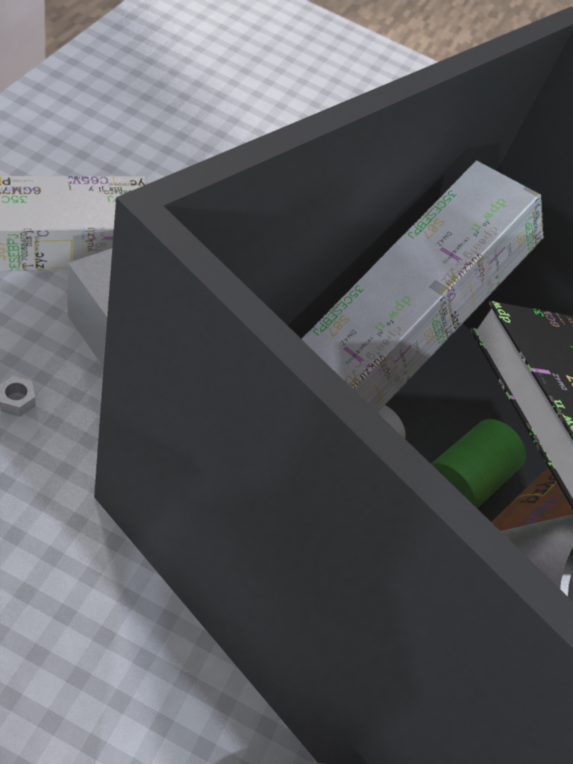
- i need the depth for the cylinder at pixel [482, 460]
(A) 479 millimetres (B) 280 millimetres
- A
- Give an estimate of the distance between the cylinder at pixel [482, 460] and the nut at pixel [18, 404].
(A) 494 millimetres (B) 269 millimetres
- B
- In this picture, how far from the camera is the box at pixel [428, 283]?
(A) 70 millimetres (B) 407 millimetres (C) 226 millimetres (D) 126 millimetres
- B
